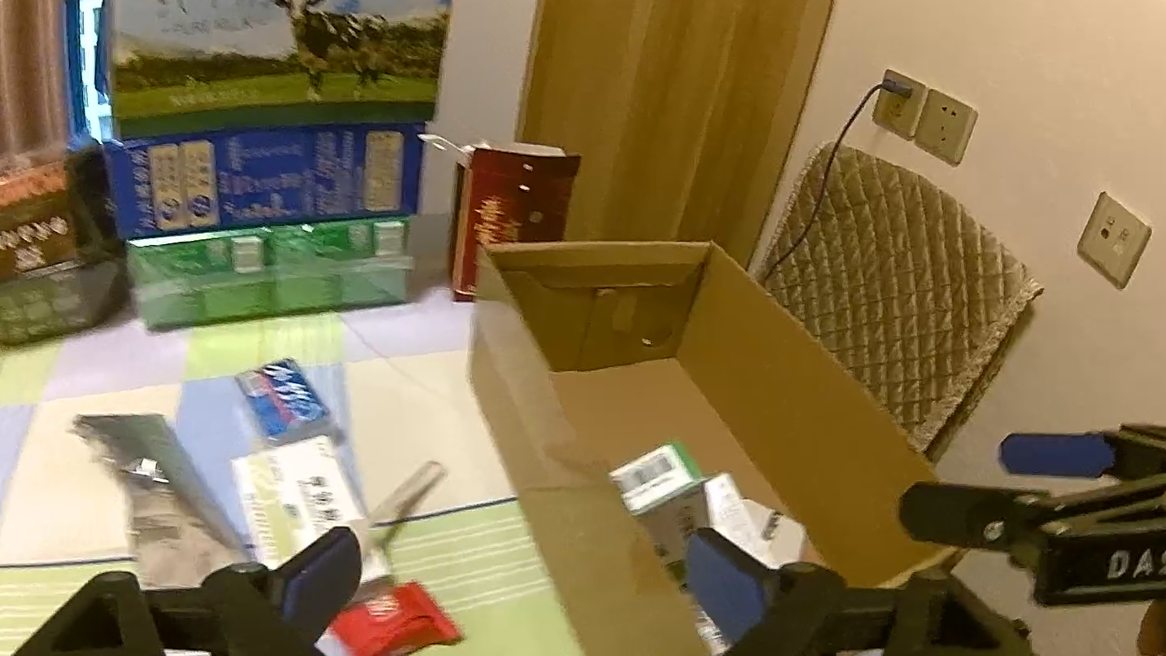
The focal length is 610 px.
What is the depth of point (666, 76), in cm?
74.2
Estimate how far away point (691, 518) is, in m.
0.314
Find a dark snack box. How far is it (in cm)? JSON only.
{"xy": [25, 222], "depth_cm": 38.0}
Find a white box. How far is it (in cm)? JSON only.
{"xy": [294, 491], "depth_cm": 37.3}
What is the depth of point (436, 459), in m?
0.449
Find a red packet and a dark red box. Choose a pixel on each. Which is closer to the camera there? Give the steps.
Red packet: at (395, 625), depth: about 31.8 cm
Dark red box: at (513, 214), depth: about 54.1 cm
Depths: 31.8 < 54.1
Answer: red packet
